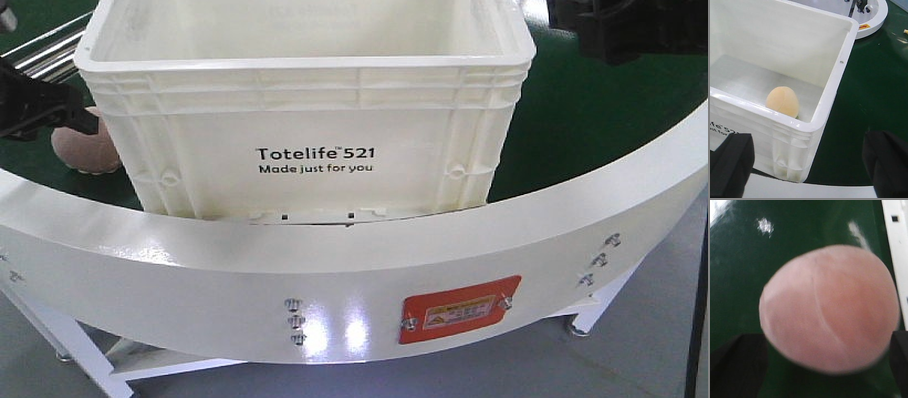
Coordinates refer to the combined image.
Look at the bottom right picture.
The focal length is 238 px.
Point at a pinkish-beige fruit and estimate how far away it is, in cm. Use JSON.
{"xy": [828, 309], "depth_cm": 14.6}
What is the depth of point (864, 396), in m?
0.205
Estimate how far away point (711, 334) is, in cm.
19.8
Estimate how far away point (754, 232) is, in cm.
22.1
